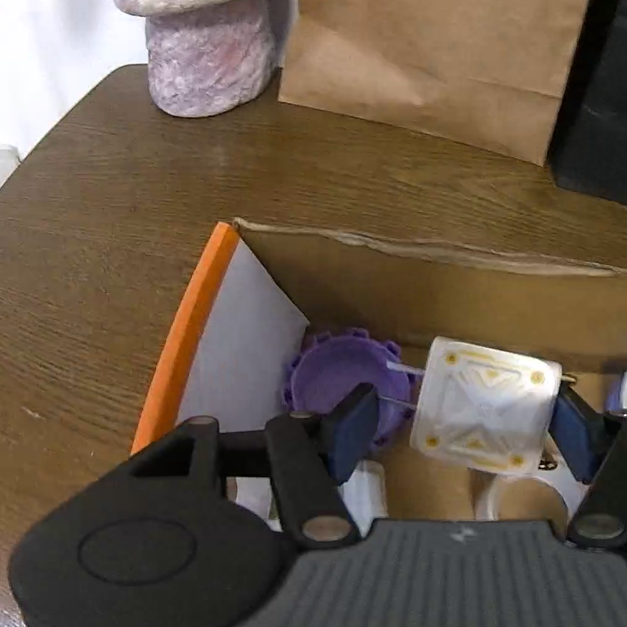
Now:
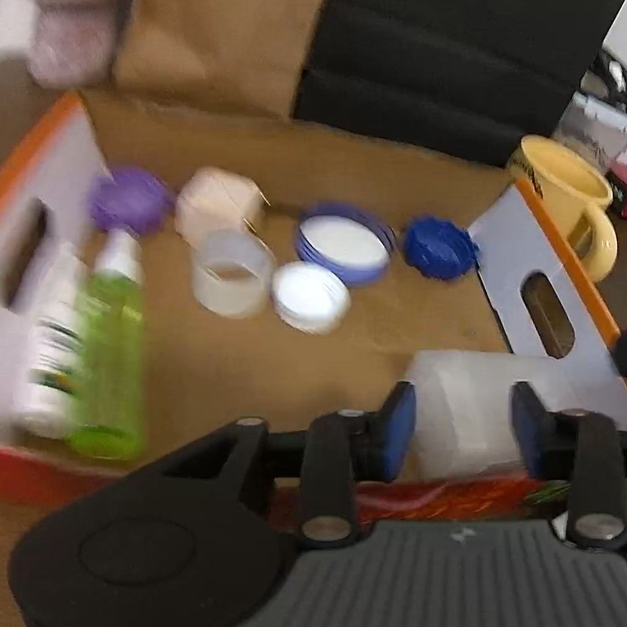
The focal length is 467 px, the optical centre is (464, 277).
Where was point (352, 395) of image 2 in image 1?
out of view
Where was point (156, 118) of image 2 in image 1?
[384, 253]
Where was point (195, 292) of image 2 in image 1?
hidden
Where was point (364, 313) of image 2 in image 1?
out of view
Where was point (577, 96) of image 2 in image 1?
out of view
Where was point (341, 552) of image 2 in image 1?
on the gripper
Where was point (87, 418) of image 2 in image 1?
out of view
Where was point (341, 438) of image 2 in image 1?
on the gripper
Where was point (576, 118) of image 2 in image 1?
out of view
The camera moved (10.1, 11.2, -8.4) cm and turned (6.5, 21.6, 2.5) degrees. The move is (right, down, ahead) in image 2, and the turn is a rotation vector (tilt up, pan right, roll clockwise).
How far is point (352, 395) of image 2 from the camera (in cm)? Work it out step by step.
Match in image 1: out of view, so can't triangulate
Depth: about 23.4 cm
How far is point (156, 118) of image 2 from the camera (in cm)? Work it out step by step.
Match in image 1: (384, 253)
Lens distortion: too large to triangulate
Depth: about 23.3 cm
